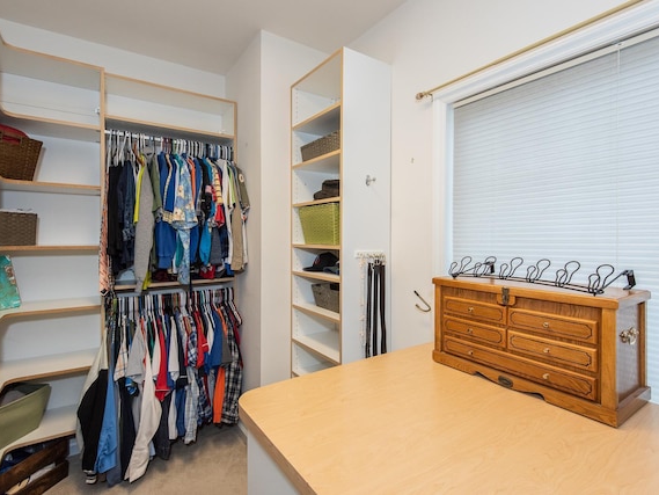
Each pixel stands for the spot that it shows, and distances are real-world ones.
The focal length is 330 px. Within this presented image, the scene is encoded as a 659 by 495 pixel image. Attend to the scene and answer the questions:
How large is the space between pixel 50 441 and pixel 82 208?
57.9 inches

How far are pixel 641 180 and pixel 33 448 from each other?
3240 millimetres

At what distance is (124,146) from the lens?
2.11 meters

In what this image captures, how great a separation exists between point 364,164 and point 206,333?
152 cm

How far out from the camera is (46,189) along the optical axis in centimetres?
205

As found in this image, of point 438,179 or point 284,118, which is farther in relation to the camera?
point 284,118

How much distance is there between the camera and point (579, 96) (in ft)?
4.28

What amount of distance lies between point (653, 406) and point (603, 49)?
3.86 ft

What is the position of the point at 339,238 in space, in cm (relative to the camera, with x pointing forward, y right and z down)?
(181, 5, -5)

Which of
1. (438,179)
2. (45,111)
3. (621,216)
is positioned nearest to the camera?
(621,216)

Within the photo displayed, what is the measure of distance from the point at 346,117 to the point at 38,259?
216 centimetres

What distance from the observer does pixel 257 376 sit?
2221 mm

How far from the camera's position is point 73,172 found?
2184mm

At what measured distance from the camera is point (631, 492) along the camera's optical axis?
0.69m

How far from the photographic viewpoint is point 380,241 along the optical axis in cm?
194

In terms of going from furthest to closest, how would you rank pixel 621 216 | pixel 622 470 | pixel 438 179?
pixel 438 179 → pixel 621 216 → pixel 622 470

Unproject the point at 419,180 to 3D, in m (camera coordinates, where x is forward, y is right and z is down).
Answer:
(1.79, 0.47, -0.36)

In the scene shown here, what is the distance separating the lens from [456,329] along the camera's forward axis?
1293 mm

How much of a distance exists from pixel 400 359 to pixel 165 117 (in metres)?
2.40

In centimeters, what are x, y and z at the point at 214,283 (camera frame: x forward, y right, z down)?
(262, -92, 29)

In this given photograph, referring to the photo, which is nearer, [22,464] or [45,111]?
[22,464]

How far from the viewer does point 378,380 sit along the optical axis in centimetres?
118

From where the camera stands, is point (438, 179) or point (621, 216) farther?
point (438, 179)
